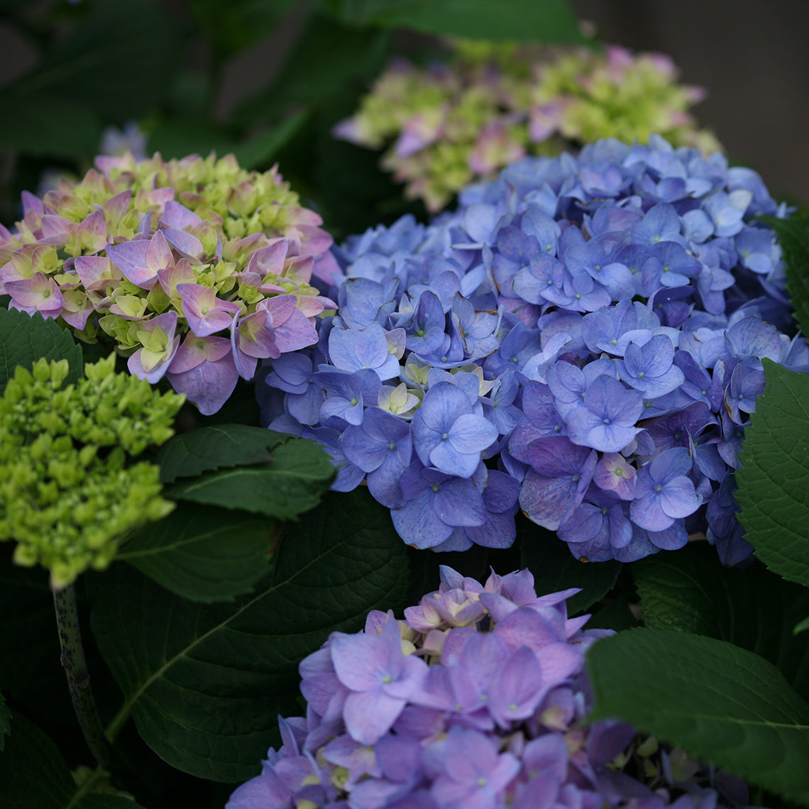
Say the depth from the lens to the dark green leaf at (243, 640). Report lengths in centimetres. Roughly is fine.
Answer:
39 cm
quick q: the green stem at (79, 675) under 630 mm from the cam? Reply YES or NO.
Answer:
YES
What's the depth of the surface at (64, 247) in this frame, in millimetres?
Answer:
389 mm
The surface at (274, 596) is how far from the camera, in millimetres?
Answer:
388 mm
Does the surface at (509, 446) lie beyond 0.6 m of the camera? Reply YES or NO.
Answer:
NO
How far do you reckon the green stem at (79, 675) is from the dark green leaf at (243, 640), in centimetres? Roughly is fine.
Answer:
5 cm
